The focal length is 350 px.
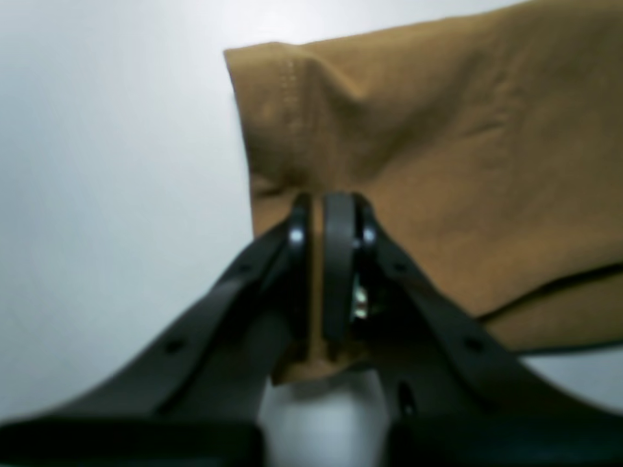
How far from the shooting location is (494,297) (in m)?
0.13

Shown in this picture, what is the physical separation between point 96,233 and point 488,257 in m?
0.15

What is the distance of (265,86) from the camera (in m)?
0.12

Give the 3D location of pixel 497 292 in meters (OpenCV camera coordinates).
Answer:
(0.070, 0.022, 0.129)

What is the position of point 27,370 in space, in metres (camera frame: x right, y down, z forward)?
(-0.108, 0.052, 0.137)

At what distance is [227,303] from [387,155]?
8.9 cm

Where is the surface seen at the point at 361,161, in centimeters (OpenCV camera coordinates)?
(1.9, -2.7, 13.2)

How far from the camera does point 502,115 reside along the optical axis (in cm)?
13.6

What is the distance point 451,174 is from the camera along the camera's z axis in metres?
0.14

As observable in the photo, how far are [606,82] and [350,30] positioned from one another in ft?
0.35

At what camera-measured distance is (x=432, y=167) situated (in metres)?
0.14

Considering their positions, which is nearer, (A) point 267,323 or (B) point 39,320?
(A) point 267,323

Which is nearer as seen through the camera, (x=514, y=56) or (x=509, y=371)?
(x=509, y=371)

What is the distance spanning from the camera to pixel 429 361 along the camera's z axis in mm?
66

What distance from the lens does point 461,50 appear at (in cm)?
13.0

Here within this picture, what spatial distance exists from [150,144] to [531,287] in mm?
155

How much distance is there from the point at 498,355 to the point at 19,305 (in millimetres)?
163

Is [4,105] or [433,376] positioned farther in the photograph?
[4,105]

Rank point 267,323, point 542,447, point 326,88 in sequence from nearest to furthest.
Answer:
point 542,447, point 267,323, point 326,88

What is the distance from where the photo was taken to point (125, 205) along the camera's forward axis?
137 millimetres

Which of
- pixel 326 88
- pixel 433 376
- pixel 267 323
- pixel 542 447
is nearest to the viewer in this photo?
pixel 542 447

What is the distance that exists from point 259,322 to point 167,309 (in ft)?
0.22

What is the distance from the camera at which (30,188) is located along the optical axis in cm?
13.6
